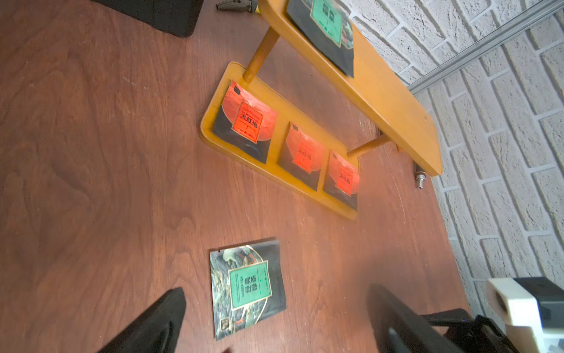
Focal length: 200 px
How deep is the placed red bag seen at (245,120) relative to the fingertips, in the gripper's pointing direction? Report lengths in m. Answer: 0.216
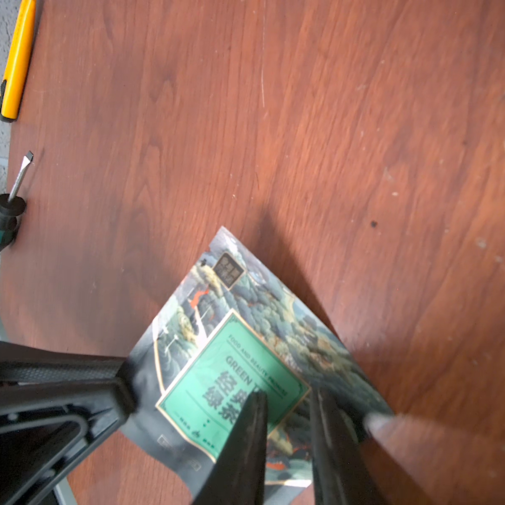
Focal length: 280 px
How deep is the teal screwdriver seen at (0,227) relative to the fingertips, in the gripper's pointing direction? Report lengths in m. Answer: 0.235
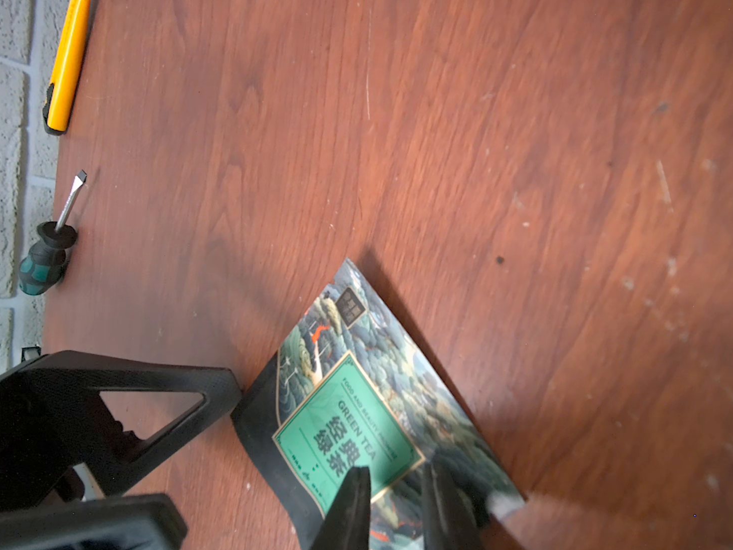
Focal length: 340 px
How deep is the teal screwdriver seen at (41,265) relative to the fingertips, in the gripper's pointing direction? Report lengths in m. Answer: 0.236
